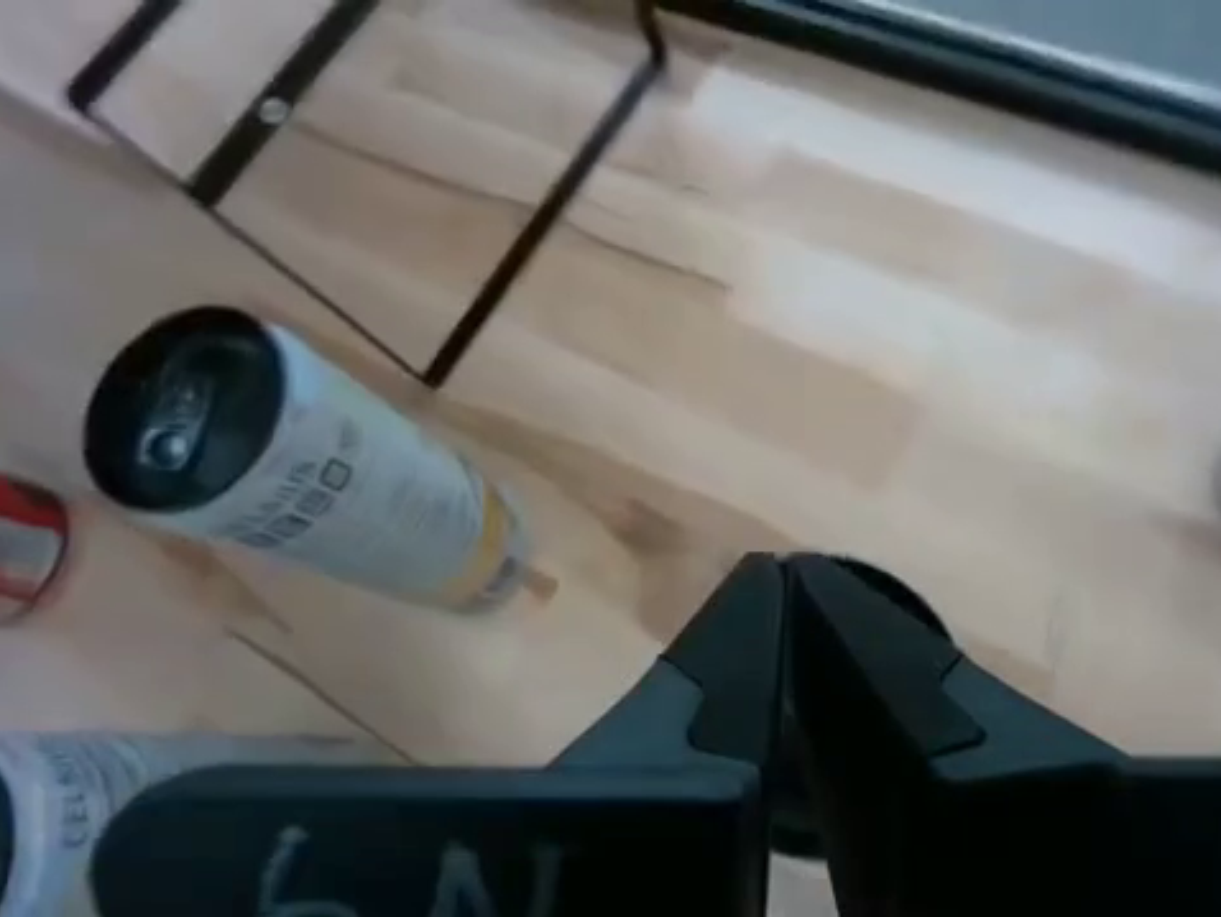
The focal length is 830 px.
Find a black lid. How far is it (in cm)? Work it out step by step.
Location: (192, 384)
Edges: (105, 490), (264, 331)
Apparent size = sqrt((264 - 105)^2 + (490 - 331)^2) = 225 px
Real size ≈ 5.2 cm
Distance = focal length * real size / apparent size = 830 * 5.2 / 225 = 19.2 cm
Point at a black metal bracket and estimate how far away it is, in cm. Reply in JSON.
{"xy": [226, 164], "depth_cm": 24.1}
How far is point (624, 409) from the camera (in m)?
0.350
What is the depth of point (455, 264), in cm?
38.9
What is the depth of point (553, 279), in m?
0.378
